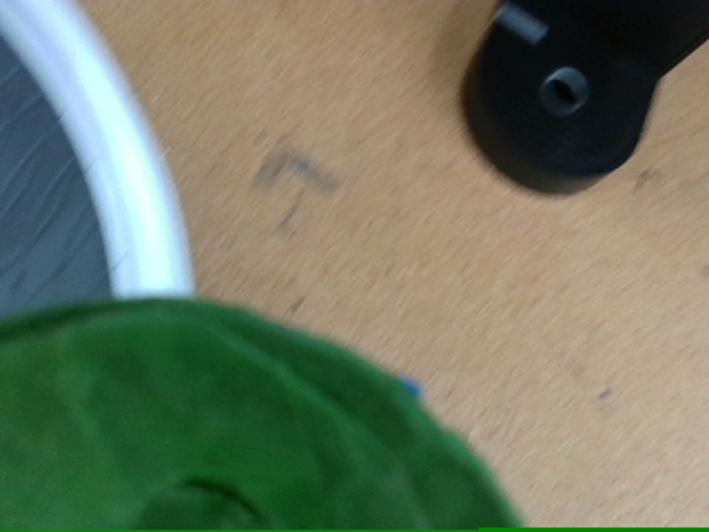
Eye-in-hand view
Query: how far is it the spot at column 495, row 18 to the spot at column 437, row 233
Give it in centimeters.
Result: 14.3
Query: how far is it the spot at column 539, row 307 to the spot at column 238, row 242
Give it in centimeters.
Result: 18.4
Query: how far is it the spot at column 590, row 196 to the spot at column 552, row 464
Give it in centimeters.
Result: 17.4
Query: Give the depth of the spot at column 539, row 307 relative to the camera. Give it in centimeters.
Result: 41.2
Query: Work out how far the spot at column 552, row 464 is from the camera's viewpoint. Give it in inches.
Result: 15.2
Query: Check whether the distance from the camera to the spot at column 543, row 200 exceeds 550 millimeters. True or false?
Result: false
